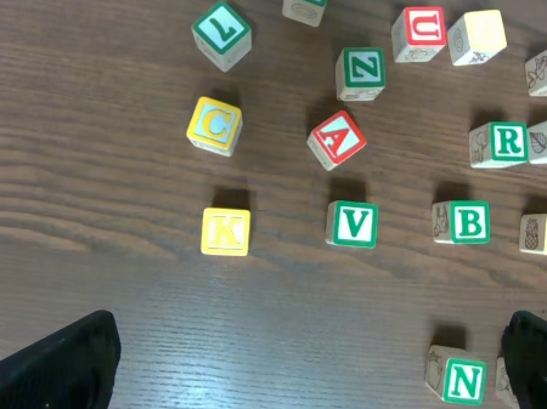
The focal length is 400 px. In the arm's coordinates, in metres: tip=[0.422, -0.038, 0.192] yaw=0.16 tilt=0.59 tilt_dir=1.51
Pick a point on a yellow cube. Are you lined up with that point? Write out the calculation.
Yellow cube: at (216, 118)
Where the gripper would land: (267, 272)
Error right in the image ≈ -0.037 m
Error up in the image ≈ 0.104 m
Image right, in the arm's axes = (cos(yaw), sin(yaw)) = (cos(0.16), sin(0.16)) = (0.987, 0.159)
Image up, in the arm's axes = (-sin(yaw), cos(yaw)) = (-0.159, 0.987)
Move = error right × image right + error up × image up = -0.037 × (0.987, 0.159) + 0.104 × (-0.159, 0.987) = (-0.053, 0.097) m
New position = tip + move = (0.422, -0.038) + (-0.053, 0.097) = (0.369, 0.059) m
Distance to move = √((-0.053)² + 0.097²) = 0.111 m
Lined up (within 0.02 m)? 0.111 ≥ 0.02, so no
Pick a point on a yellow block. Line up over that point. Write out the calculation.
Yellow block: at (225, 221)
Where the gripper would land: (267, 272)
Error right in the image ≈ -0.029 m
Error up in the image ≈ 0.035 m
Image right, in the arm's axes = (cos(yaw), sin(yaw)) = (cos(0.16), sin(0.16)) = (0.987, 0.159)
Image up, in the arm's axes = (-sin(yaw), cos(yaw)) = (-0.159, 0.987)
Move = error right × image right + error up × image up = -0.029 × (0.987, 0.159) + 0.035 × (-0.159, 0.987) = (-0.034, 0.030) m
New position = tip + move = (0.422, -0.038) + (-0.034, 0.030) = (0.388, -0.008) m
Distance to move = √((-0.034)² + 0.030²) = 0.045 m
Already lined up (within 0.02 m)? 0.045 ≥ 0.02, so no
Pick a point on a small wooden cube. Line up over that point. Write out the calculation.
Small wooden cube: at (220, 29)
Where the gripper would land: (267, 272)
Error right in the image ≈ -0.038 m
Error up in the image ≈ 0.166 m
Image right, in the arm's axes = (cos(yaw), sin(yaw)) = (cos(0.16), sin(0.16)) = (0.987, 0.159)
Image up, in the arm's axes = (-sin(yaw), cos(yaw)) = (-0.159, 0.987)
Move = error right × image right + error up × image up = -0.038 × (0.987, 0.159) + 0.166 × (-0.159, 0.987) = (-0.064, 0.158) m
New position = tip + move = (0.422, -0.038) + (-0.064, 0.158) = (0.358, 0.120) m
Distance to move = √((-0.064)² + 0.158²) = 0.170 m
Already lined up (within 0.02 m)? 0.170 ≥ 0.02, so no
